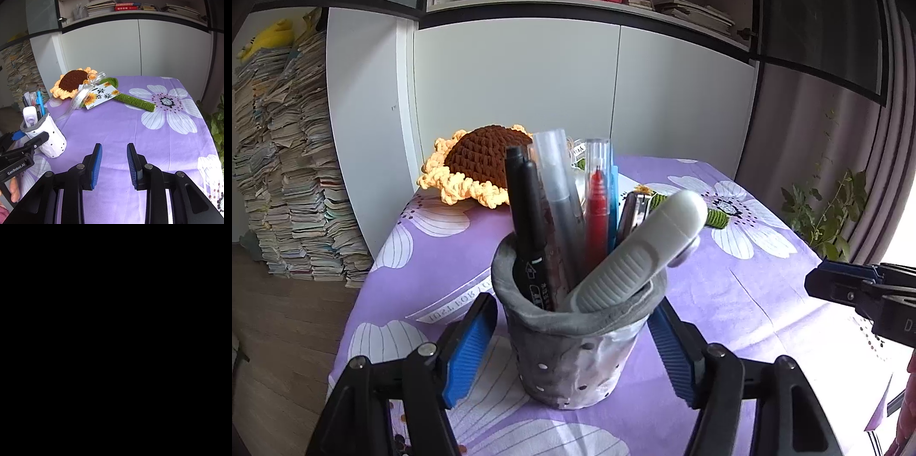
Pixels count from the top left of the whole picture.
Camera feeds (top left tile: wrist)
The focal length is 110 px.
Input: Straight-line distance, the crocheted sunflower at (74, 82) to the green stem at (135, 101)?
Options: 16 cm | 23 cm
Output: 23 cm
Input: At what distance from the camera does the holder at (53, 138) appear?
Options: 19 cm | 29 cm
Output: 19 cm
Input: How far does the camera sit from the crocheted sunflower at (74, 82)?
Options: 54 cm | 37 cm | 26 cm | 77 cm
Output: 37 cm
Input: depth from camera for the green stem at (135, 101)
Options: 55 cm | 29 cm
Output: 29 cm
Input: Which object has the greater depth, the card at (101, 94) or the point at (127, 49)?
Options: the point at (127, 49) | the card at (101, 94)
Output: the point at (127, 49)
Input: Camera distance of the point at (204, 97)?
Options: 31 cm | 65 cm
Output: 65 cm
Input: Tell me if the point at (99, 145) is beyond 17 cm from the camera.
Options: Yes | No
Output: No
Input: Given the point at (98, 210) and the point at (72, 139), return the one farther from the camera.
Options: the point at (72, 139) | the point at (98, 210)
Output: the point at (72, 139)
